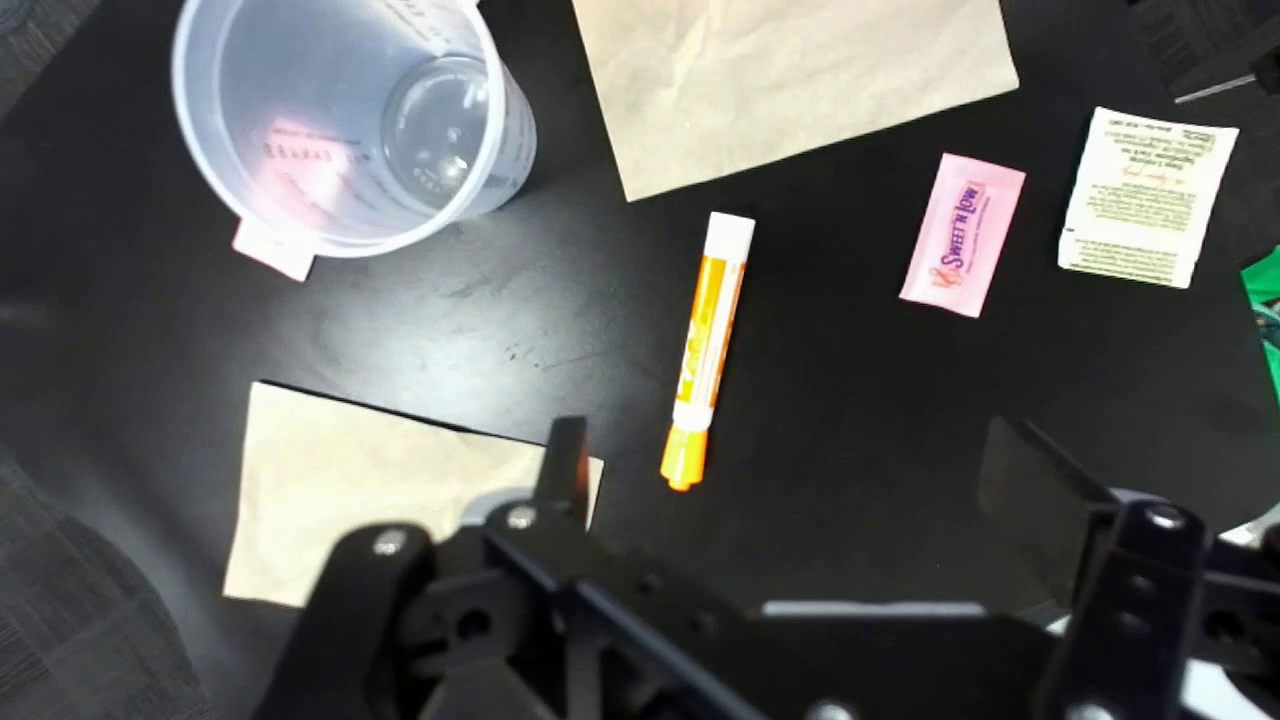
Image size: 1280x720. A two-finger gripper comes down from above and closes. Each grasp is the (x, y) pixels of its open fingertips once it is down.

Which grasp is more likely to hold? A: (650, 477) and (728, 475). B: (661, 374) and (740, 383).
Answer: B

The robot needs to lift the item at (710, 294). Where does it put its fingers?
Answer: [[631, 348], [771, 387]]

